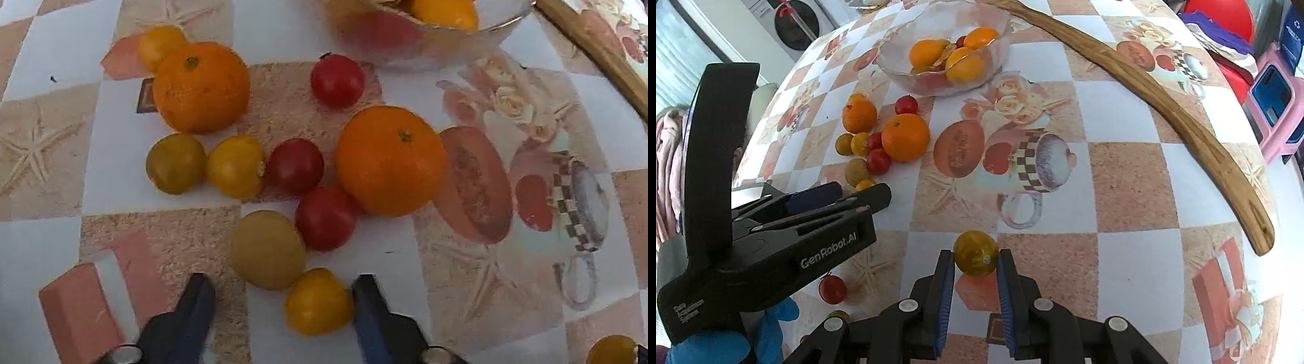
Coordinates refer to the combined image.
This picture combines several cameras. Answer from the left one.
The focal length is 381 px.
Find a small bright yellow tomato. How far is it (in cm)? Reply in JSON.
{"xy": [317, 302], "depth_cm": 10.9}
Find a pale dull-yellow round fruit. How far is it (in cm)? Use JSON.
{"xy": [268, 250], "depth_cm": 11.3}
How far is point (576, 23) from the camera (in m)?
0.177
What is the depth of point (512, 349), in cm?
11.7
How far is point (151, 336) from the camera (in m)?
0.084
